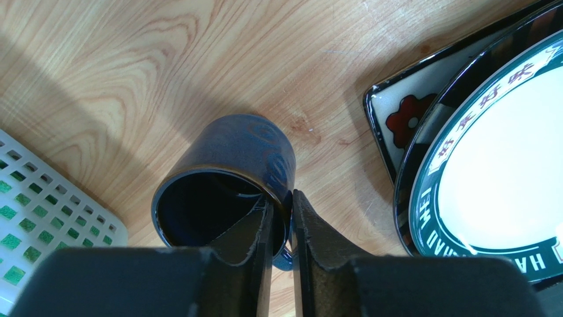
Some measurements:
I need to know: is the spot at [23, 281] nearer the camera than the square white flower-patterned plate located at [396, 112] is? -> yes
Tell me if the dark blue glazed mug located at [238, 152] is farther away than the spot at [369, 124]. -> no
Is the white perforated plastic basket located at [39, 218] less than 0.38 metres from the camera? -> yes
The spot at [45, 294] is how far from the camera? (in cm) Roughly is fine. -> 3 centimetres
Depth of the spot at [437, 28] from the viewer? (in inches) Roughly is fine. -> 7 inches
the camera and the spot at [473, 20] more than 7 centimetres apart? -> yes
